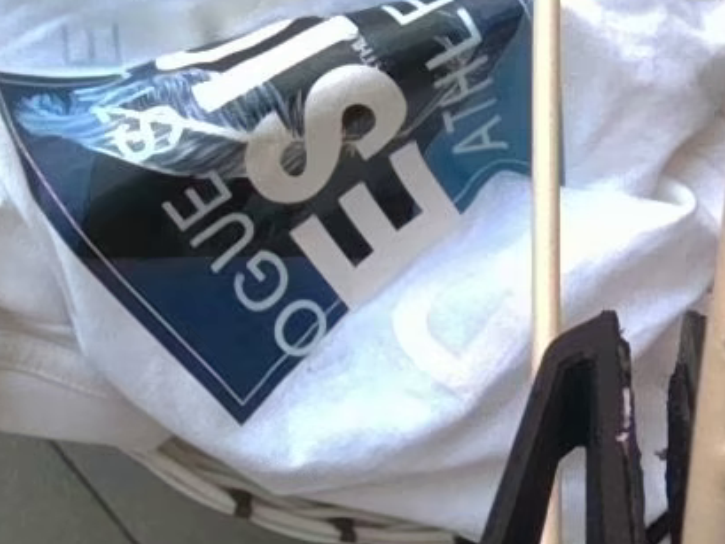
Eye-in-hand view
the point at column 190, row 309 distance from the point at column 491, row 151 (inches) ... 4
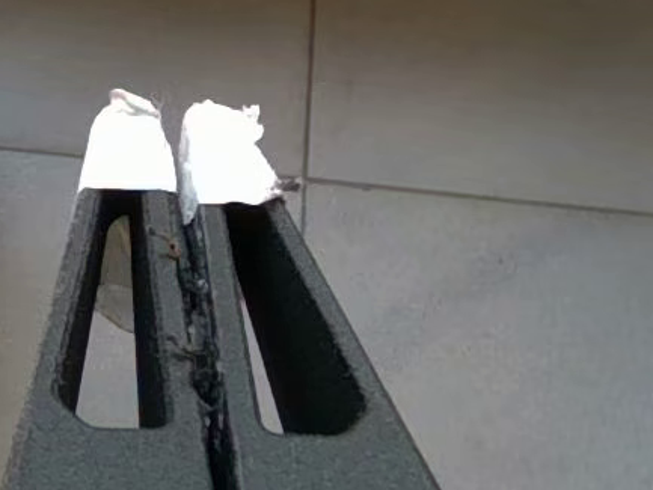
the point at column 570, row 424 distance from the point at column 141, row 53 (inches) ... 17
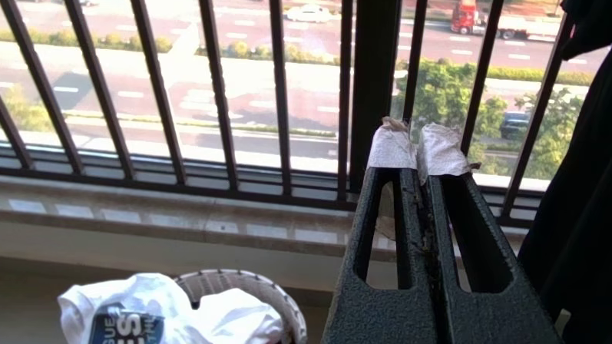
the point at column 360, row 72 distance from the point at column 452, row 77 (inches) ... 7
